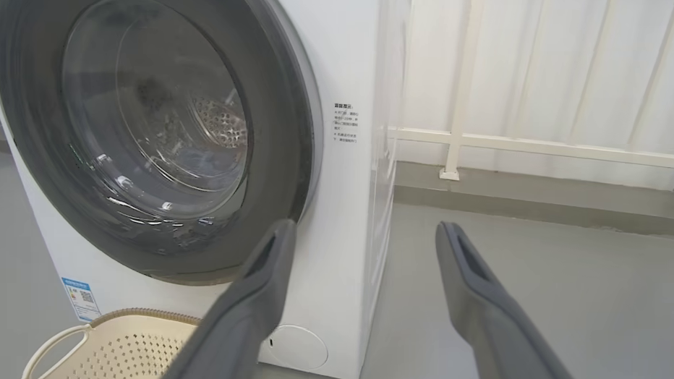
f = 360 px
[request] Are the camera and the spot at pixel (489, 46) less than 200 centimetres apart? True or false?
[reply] True
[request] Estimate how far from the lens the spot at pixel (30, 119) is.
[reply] Its depth is about 49.2 centimetres.
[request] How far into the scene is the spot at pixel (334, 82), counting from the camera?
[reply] 39.5 centimetres or so.
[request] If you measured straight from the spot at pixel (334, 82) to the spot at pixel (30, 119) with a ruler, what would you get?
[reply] Best guess: 43.4 centimetres.
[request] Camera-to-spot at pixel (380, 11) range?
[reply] I'd say 35.8 centimetres.
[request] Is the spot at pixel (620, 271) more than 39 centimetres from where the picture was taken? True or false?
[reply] True
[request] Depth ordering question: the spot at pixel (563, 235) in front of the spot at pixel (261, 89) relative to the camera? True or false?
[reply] False
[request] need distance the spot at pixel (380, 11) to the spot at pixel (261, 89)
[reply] They're about 15.1 centimetres apart.
